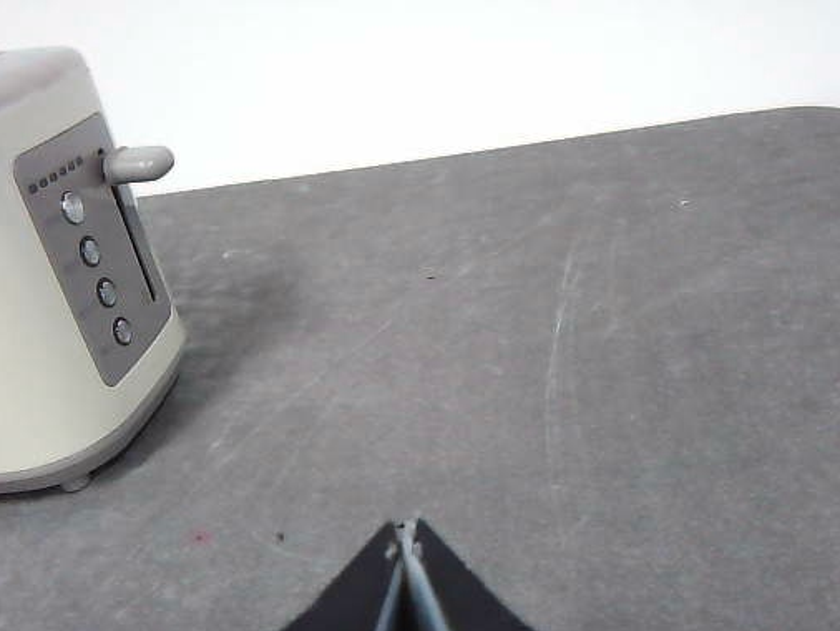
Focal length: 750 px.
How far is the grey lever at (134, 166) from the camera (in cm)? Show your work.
True size ≈ 3.2 cm
Edge pixels: (103, 166), (173, 166)
Size in pixels = 173 − 103 = 70 px
Distance = focal length × true size / size in pixels = 750 × 3.2 / 70 = 34.3 cm
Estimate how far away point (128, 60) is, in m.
0.707
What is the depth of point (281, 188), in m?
0.743
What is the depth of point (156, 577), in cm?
30.9
